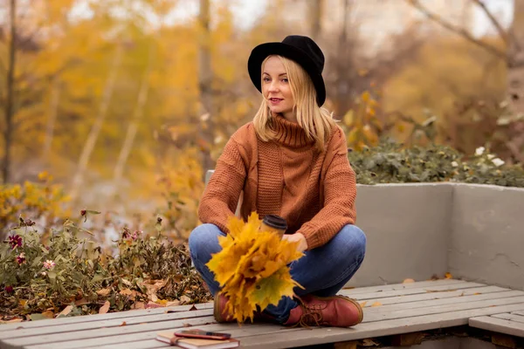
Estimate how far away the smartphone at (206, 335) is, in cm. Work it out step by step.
Edge pixels: (174, 332), (231, 336)
Actual span parallel to the image plane ≈ 21.8 cm
Apparent span = sqrt((231 - 174)^2 + (336 - 332)^2) = 57 px
Focal length ≈ 1370 px
Depth = focal length * actual span / apparent span = 1370 * 21.8 / 57 = 524.0 cm
